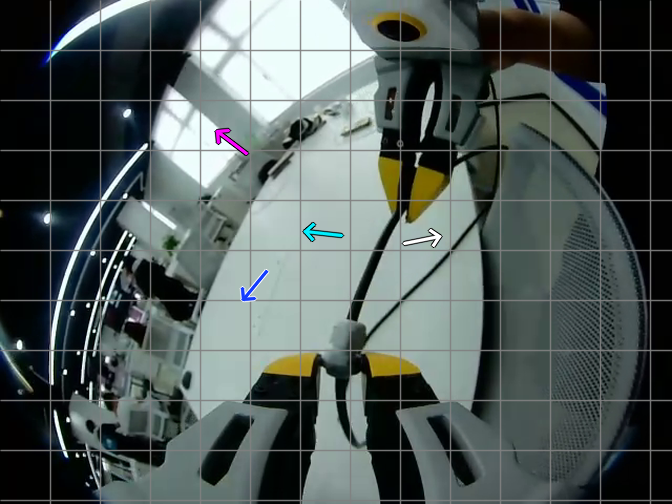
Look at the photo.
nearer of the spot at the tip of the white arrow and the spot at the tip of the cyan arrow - the spot at the tip of the white arrow
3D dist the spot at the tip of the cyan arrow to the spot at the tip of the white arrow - 44.5 centimeters
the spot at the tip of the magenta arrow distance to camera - 244.0 centimeters
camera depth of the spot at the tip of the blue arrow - 74.9 centimeters
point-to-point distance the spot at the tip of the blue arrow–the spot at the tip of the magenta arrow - 287.2 centimeters
